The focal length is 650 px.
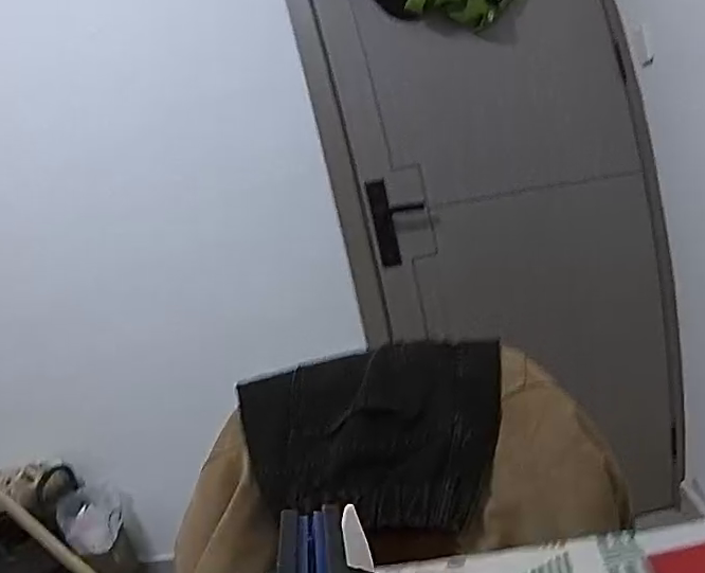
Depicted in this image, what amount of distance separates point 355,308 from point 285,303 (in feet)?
0.639

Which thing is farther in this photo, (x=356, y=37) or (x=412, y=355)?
(x=356, y=37)

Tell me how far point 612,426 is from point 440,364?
126.9 centimetres

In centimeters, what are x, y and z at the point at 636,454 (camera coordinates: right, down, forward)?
(86.5, 48.4, 178.3)

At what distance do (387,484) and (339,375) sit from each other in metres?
0.160

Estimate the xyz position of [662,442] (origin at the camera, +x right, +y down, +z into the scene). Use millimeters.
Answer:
(946, 445, 1772)

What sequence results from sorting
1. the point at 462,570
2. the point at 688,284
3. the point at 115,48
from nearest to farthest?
the point at 462,570
the point at 688,284
the point at 115,48

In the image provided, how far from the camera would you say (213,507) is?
72.6cm

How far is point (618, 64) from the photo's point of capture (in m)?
1.627

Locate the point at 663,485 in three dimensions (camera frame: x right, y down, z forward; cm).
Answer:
(97.8, 58.8, 179.0)

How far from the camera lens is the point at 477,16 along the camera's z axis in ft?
5.210

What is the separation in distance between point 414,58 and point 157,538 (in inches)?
65.78

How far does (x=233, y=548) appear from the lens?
2.268ft

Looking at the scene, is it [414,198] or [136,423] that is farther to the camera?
[136,423]

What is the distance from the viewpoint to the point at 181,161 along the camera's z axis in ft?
5.808

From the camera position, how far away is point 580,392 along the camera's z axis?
177.2 cm

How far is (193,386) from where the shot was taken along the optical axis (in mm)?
1862

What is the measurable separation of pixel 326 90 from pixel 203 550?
1.310m

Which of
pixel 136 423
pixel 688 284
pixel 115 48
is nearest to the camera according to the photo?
pixel 688 284

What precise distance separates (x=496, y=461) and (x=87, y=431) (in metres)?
1.623

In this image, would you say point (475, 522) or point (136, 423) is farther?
point (136, 423)

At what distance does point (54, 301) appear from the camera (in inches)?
73.18

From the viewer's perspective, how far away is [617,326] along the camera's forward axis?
173.6 centimetres
